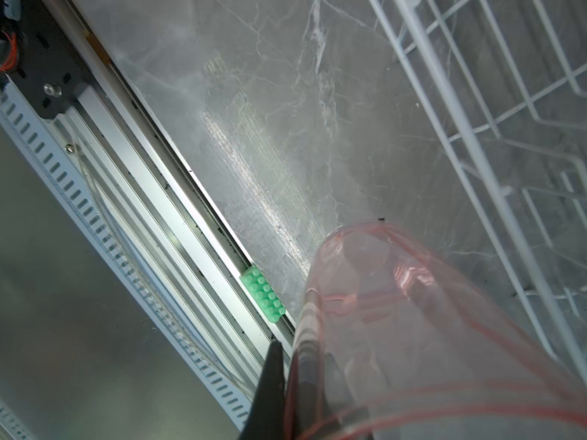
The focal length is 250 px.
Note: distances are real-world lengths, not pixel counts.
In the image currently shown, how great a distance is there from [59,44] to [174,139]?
128 millimetres

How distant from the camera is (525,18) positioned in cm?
17.1

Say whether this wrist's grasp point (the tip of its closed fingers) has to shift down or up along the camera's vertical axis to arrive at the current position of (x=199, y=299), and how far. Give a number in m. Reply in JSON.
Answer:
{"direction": "down", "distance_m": 0.037}

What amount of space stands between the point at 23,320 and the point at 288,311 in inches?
14.29

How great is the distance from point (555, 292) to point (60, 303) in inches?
21.33

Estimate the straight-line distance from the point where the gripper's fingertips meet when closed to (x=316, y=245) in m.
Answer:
0.15

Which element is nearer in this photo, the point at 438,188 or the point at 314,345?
the point at 314,345

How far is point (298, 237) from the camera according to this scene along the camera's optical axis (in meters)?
0.25

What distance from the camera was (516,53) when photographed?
7.00 inches

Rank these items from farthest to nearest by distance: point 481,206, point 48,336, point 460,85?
point 48,336 > point 481,206 > point 460,85

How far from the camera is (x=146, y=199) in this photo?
0.875ft

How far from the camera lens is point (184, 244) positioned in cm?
27.1

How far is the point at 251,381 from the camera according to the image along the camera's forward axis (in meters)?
0.31

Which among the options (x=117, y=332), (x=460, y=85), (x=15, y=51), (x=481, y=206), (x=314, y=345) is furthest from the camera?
(x=117, y=332)

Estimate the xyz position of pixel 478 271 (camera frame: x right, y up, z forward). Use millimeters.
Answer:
(171, -44, 226)

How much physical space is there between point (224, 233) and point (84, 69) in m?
0.20

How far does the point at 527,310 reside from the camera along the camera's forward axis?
229 mm

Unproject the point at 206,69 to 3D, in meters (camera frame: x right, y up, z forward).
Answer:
(-0.077, 0.125, 0.218)

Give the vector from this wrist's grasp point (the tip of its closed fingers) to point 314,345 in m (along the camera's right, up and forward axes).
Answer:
(0.007, 0.004, -0.003)

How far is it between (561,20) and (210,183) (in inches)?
11.84

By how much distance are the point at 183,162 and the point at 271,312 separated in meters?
0.17

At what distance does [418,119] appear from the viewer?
0.20 metres

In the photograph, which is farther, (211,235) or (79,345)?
(79,345)

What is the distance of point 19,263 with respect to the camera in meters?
0.31

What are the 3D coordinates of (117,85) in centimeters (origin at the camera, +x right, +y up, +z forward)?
(-17.1, 12.4, 24.1)

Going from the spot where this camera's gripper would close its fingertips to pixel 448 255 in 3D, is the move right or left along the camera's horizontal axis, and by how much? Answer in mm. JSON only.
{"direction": "right", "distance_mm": 142}
